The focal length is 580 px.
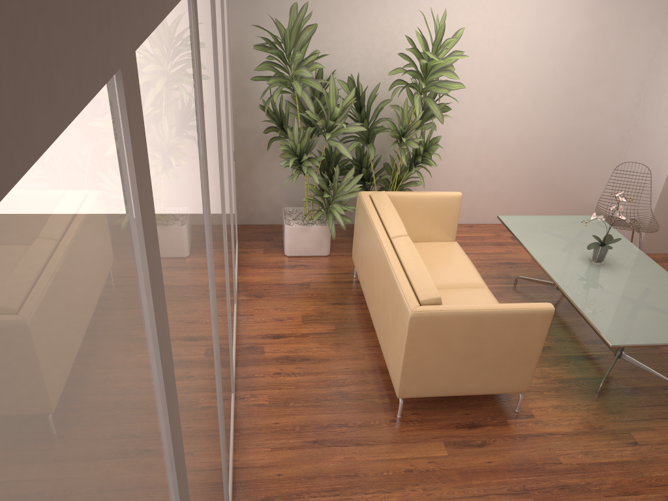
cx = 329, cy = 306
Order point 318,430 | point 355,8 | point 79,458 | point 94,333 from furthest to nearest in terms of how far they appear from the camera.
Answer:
point 355,8 > point 318,430 > point 94,333 > point 79,458

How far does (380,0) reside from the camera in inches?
192

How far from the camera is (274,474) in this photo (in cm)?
318

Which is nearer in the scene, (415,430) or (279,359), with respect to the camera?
(415,430)

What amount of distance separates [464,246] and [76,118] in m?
5.45

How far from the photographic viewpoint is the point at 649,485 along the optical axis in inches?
128

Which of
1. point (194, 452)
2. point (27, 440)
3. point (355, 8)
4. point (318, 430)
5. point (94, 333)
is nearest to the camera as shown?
point (27, 440)

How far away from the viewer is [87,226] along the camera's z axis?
503 mm

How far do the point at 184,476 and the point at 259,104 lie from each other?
13.7ft

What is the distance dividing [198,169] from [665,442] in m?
3.35

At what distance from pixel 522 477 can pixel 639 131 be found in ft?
13.5

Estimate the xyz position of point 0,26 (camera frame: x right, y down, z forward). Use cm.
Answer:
(-18, -16, 32)

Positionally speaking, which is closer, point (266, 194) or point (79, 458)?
point (79, 458)

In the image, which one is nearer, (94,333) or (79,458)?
(79,458)

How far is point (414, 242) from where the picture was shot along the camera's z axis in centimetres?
482

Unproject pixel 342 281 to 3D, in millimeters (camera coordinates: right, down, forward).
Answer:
(113, -217, 4998)

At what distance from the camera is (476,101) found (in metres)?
5.45

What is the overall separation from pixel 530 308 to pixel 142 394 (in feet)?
9.52

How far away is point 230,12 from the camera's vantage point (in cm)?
479

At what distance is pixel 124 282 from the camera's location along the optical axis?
65cm

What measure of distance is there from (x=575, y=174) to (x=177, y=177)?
5747mm

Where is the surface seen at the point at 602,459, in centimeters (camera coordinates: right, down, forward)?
(161, 91, 341)

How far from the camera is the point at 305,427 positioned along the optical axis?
11.5 ft
